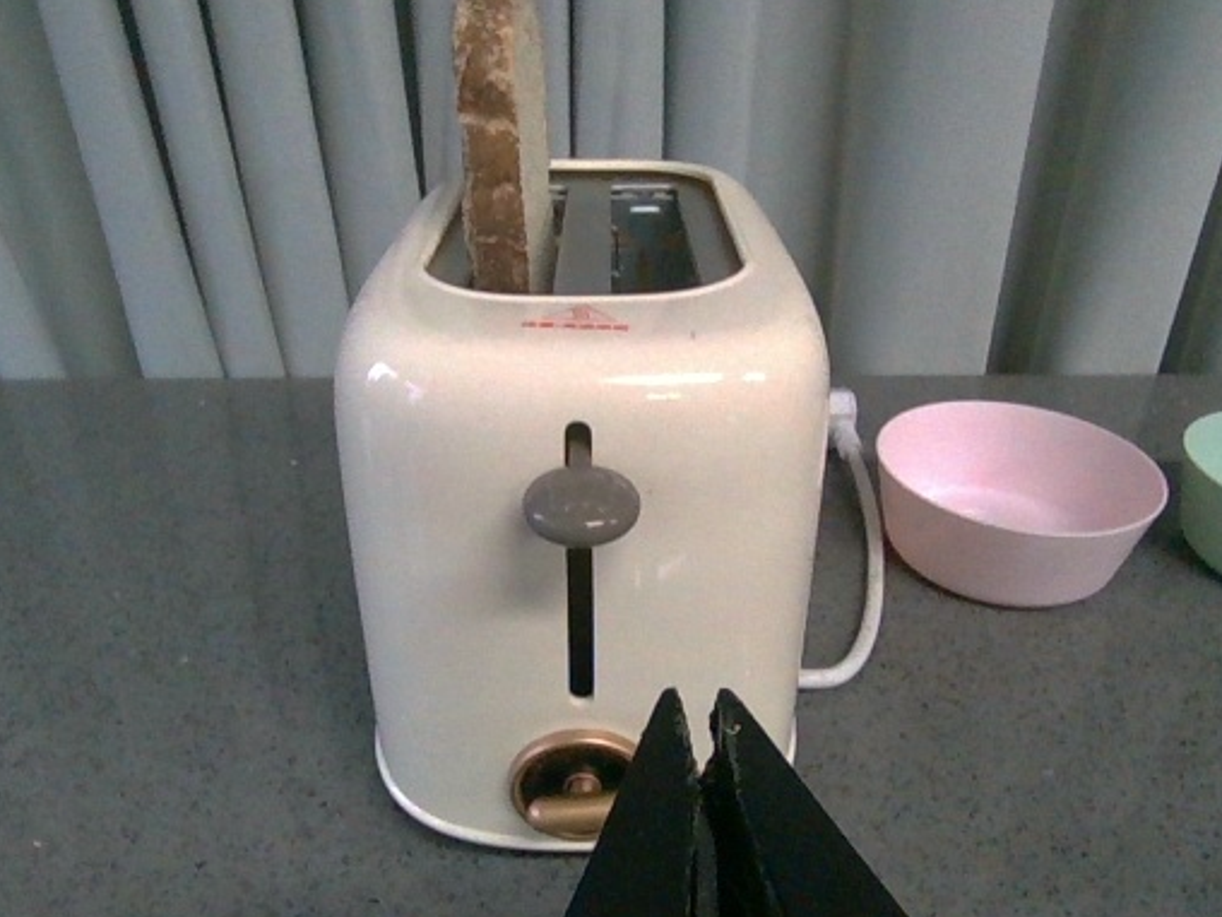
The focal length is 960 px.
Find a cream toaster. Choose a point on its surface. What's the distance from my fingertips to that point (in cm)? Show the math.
Where the fingertips would meet: at (675, 704), depth ≈ 10.2 cm
Cream toaster: at (583, 492), depth ≈ 19.4 cm
Forward = object depth - fingertip depth = 19.4 - 10.2 = 9.2 cm
Right of the fingertips ≈ -1.0 cm
Down from the fingertips ≈ -2.3 cm
Distance = sqrt(forward^2 + right^2 + down^2) = sqrt(9.2^2 + (-1.0)^2 + (-2.3)^2) = 9.5 cm
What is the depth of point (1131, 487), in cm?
40.4
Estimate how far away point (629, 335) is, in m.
0.216
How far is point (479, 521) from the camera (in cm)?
21.9
